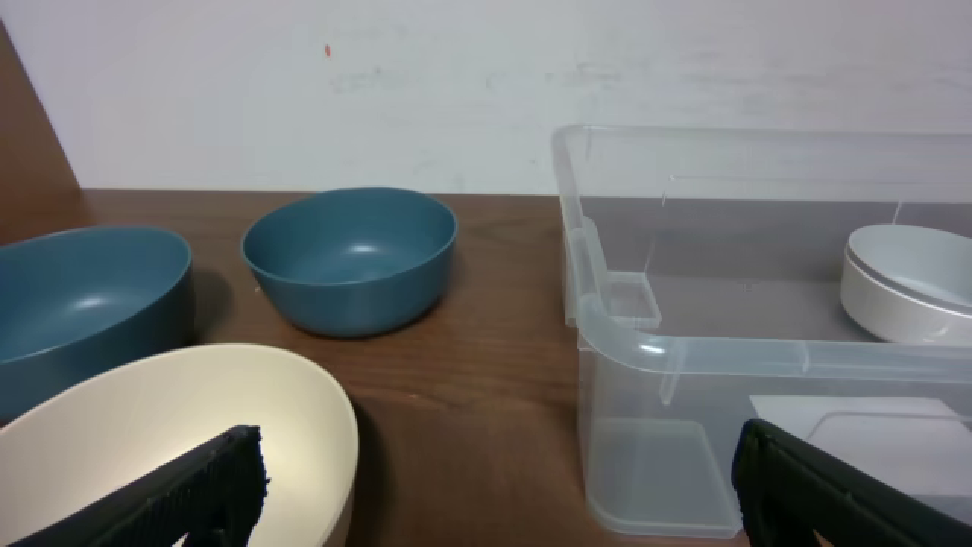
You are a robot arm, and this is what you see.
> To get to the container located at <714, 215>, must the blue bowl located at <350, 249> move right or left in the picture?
Right
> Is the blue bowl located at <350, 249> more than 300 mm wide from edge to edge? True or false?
False
